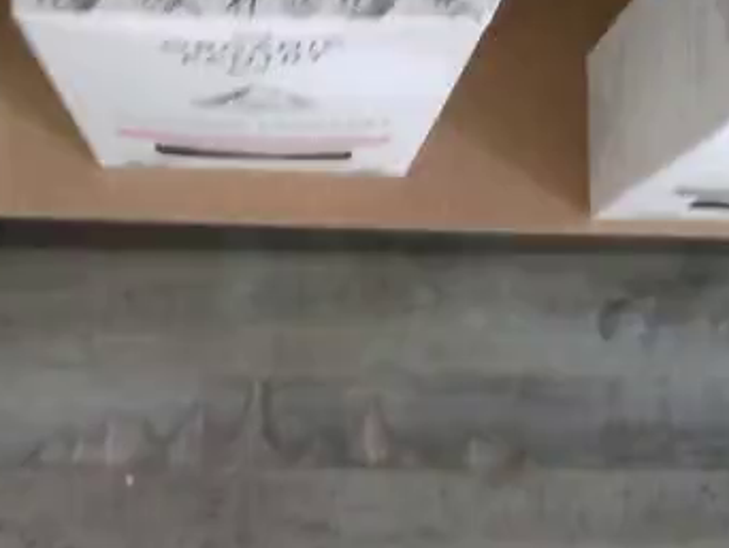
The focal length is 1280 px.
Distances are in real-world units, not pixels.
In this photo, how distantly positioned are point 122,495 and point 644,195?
25.0 centimetres

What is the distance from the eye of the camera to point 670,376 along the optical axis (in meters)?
0.57

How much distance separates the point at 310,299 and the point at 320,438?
61 millimetres

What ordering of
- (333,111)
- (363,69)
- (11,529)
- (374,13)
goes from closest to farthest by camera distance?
(374,13) → (363,69) → (333,111) → (11,529)

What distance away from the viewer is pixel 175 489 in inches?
21.47

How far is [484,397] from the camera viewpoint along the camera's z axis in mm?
564

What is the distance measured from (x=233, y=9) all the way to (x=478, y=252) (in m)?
0.27

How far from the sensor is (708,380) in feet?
1.89

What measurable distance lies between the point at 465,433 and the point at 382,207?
0.386 feet

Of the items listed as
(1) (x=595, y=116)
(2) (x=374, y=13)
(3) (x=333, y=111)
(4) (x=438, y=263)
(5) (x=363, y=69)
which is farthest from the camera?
(4) (x=438, y=263)

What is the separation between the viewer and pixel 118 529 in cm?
54.0

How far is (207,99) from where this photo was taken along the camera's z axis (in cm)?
38.6

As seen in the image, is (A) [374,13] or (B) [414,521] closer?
(A) [374,13]

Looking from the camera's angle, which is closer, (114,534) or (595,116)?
(595,116)

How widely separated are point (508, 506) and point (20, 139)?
256mm

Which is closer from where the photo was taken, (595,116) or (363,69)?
(363,69)

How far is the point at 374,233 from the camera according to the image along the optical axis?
22.53 inches

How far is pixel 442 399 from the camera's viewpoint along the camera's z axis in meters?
0.56

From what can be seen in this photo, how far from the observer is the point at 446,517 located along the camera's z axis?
0.55 meters

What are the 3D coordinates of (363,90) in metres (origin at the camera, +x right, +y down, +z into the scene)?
(0.000, -0.054, 0.381)

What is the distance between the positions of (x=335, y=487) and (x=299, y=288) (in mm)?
88

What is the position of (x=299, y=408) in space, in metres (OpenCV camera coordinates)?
(-0.028, 0.058, 0.556)

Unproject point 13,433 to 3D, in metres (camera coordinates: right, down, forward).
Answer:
(-0.151, 0.069, 0.543)
